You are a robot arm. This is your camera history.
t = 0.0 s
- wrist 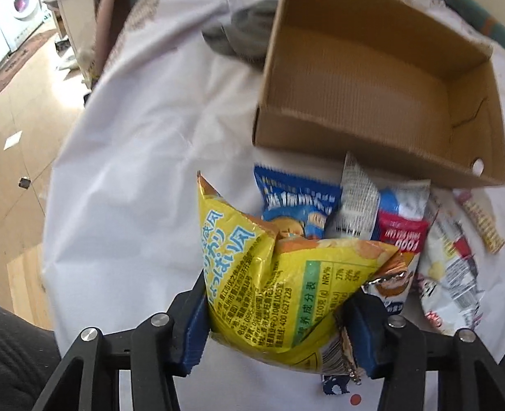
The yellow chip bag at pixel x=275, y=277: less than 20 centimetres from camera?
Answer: yes
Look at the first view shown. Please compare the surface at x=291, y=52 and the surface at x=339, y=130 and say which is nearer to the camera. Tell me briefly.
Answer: The surface at x=339, y=130 is closer.
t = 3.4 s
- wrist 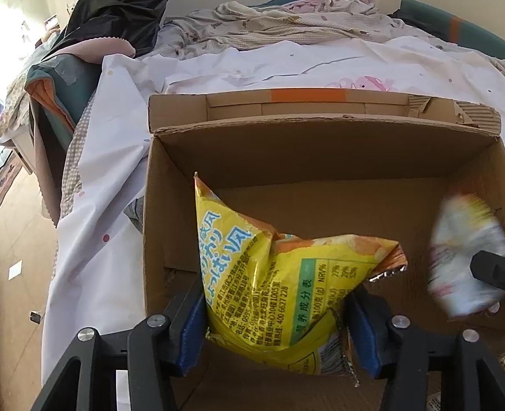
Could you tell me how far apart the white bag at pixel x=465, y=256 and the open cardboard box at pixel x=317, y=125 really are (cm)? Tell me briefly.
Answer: Approximately 13.8 centimetres.
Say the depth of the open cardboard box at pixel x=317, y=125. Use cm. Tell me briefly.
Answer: Maybe 15.0 centimetres.
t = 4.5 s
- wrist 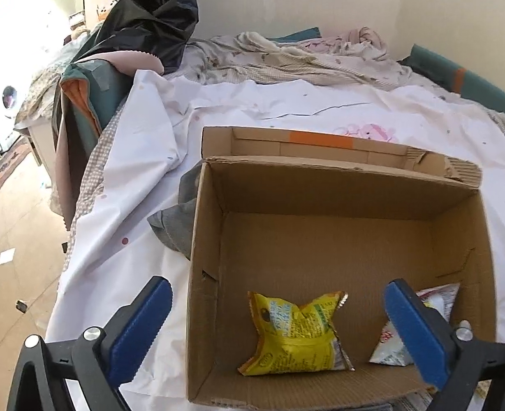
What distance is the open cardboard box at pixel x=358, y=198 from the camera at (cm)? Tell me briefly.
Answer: Its depth is about 24.0 centimetres.
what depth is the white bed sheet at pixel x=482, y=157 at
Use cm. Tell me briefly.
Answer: The depth is 47.8 centimetres.
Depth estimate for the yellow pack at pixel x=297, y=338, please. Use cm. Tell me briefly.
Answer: 19.3 centimetres or so.
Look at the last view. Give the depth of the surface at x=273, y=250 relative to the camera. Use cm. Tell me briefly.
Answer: Roughly 27.3 centimetres from the viewpoint.
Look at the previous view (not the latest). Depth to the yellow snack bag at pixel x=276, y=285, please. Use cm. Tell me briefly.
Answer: Maybe 8.0 centimetres.
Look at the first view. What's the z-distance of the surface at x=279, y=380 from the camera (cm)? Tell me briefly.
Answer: Around 15.3 centimetres.
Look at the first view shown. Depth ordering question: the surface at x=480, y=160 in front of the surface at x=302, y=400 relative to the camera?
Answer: no
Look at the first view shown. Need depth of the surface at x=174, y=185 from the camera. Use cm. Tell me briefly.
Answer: About 22.0 centimetres.
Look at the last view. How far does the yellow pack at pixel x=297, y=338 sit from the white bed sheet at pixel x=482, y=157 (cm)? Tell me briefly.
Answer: It's about 70.7 centimetres.
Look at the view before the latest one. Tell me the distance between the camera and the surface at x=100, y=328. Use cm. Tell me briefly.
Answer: I'd say 21.9 centimetres.
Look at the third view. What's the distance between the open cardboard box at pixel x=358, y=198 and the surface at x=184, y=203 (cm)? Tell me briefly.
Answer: 22.0 centimetres or so.
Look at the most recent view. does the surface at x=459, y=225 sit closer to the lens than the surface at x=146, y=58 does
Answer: yes
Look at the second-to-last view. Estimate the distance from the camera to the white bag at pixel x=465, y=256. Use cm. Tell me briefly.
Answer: 12.6 centimetres.
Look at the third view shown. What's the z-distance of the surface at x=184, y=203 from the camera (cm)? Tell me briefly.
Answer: I'd estimate 33.5 centimetres.
